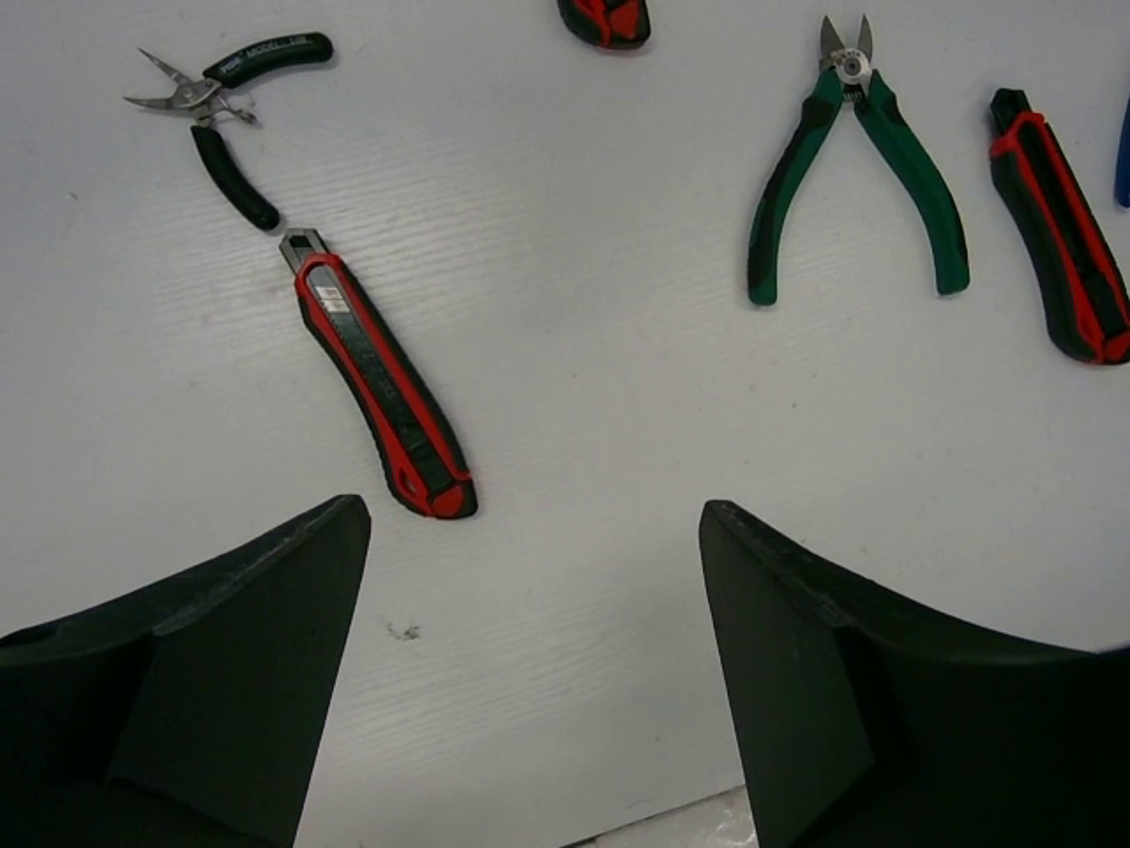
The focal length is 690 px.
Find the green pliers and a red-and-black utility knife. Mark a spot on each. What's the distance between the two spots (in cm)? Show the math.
Green pliers: at (850, 80), depth: about 34.5 cm
Red-and-black utility knife: at (426, 467), depth: about 33.1 cm
Offset in the image plane: about 28.7 cm
Depth offset = 34.5 - 33.1 = 1.4 cm
Distance = sqrt(offset in the image plane^2 + depth offset^2) = sqrt(28.7^2 + 1.4^2) = 28.7 cm
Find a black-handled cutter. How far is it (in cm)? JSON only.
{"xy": [198, 98], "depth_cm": 32.4}
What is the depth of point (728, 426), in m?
0.361
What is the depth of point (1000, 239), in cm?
36.9
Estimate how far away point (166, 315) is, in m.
0.332
